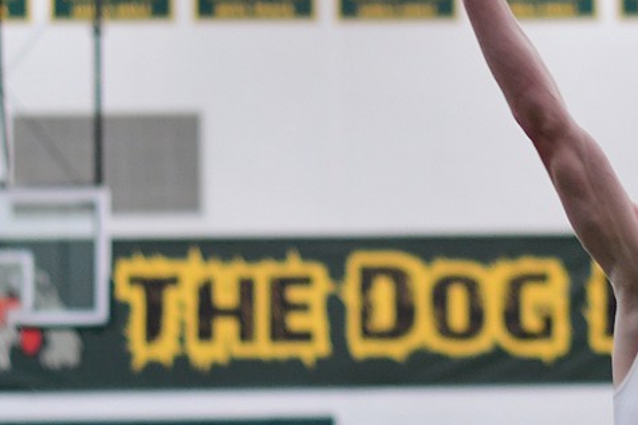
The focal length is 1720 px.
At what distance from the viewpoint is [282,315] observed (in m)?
17.7

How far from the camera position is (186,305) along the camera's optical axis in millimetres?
17692

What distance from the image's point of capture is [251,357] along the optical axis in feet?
58.1

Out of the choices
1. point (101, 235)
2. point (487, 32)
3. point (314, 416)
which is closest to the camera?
point (487, 32)

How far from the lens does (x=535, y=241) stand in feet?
58.2

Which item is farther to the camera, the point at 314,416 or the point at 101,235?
the point at 314,416

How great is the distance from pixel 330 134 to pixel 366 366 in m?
2.41

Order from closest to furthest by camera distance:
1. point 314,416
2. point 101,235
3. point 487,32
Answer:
point 487,32 < point 101,235 < point 314,416

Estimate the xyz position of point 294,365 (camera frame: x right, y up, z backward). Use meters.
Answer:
(-0.25, -1.56, -17.66)

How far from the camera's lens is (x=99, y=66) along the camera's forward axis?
54.5 ft

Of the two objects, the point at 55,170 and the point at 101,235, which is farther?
the point at 55,170

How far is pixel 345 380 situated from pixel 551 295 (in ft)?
7.50

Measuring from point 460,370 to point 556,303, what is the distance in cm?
121

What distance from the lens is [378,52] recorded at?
17.9 metres

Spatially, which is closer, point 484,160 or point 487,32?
point 487,32

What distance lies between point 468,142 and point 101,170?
4123 millimetres

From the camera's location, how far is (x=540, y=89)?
3.40 metres

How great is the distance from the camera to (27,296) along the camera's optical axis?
46.0 ft

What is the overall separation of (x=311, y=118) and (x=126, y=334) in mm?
2886

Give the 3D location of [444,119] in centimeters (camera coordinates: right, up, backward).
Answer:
(129, 96, -1781)

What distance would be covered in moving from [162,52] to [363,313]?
3.38 meters

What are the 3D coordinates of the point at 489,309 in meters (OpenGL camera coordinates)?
(1.75, -0.99, -17.66)

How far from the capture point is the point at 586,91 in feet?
58.4
